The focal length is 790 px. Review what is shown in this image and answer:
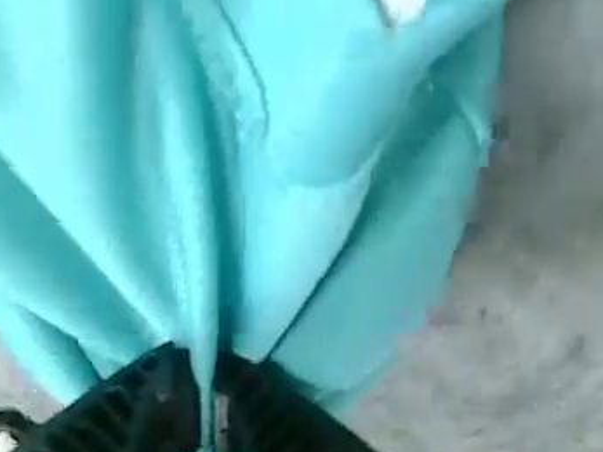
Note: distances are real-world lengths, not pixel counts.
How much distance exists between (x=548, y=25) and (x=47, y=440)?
0.312 feet

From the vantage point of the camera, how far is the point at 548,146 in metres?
0.138

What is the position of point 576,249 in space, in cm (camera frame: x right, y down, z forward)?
(5.1, 0.4, 15.0)

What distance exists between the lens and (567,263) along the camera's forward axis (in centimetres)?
15.3

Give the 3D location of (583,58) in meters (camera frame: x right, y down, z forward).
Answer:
(0.043, -0.026, 0.128)

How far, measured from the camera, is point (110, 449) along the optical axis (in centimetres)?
10.3

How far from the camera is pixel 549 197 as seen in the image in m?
0.144

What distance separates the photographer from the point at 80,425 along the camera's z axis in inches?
4.23

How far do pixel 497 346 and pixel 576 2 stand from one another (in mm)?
74

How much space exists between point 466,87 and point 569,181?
3.7cm

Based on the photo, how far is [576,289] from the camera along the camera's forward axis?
15.6 cm

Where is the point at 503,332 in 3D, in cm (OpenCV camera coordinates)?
(4.2, 2.2, 16.6)

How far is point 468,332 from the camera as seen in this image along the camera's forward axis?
0.167 m

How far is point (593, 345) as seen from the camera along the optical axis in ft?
0.539

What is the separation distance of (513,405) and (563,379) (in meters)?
0.014

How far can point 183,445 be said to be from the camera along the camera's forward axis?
0.120 m

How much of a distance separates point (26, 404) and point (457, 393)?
0.371 ft

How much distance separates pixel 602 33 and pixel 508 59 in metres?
0.014
